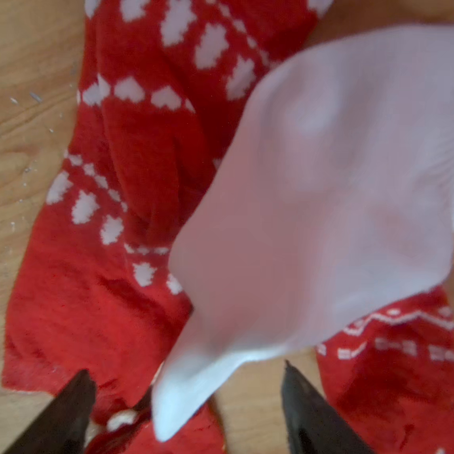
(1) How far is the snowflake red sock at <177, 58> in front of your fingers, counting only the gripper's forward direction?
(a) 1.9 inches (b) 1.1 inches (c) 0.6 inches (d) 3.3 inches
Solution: a
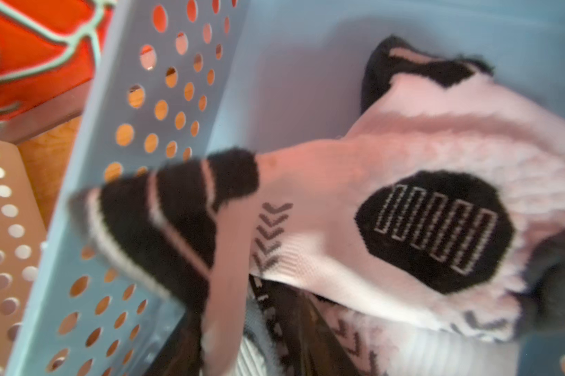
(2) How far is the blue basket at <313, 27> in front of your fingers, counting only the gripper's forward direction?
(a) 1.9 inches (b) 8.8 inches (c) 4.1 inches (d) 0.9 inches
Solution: c
